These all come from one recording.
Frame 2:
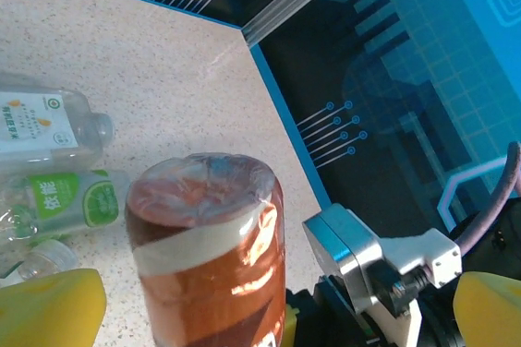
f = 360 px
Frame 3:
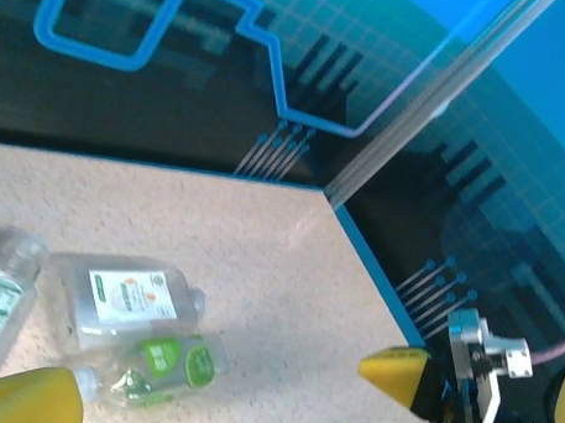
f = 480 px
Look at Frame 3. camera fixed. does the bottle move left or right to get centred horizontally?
Right.

